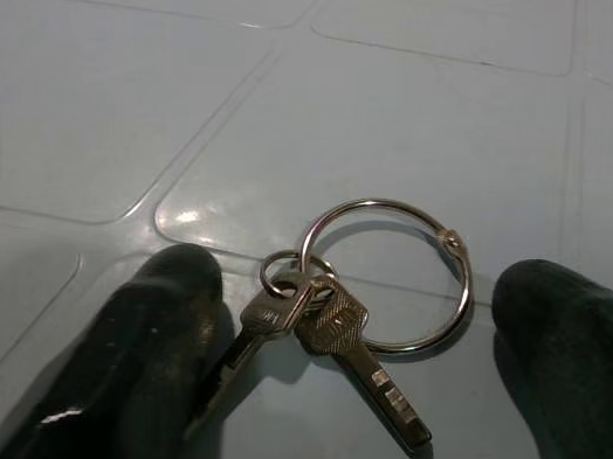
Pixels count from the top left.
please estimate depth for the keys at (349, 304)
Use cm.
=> approximately 10.4 centimeters
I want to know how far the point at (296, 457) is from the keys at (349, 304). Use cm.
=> approximately 3.3 centimeters
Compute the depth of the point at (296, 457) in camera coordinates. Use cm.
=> approximately 8.8 centimeters
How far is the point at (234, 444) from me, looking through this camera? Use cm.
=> approximately 8.9 centimeters
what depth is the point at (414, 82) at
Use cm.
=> approximately 17.1 centimeters
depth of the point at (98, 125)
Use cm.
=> approximately 15.1 centimeters
